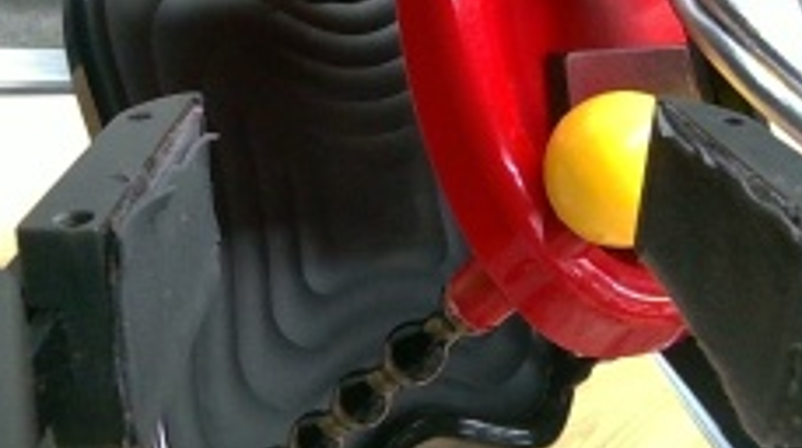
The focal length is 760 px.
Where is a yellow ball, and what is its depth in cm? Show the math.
Pixel: (600, 134)
Opposite edges: (584, 235), (604, 97)
Size in pixels = sqrt((604 - 584)^2 + (235 - 97)^2) = 139 px
Real size: about 2.8 cm
Distance = focal length * real size / size in pixels = 760 * 2.8 / 139 = 15.3 cm
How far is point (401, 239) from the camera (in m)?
0.413
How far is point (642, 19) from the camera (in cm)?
22.9
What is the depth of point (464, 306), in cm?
18.0
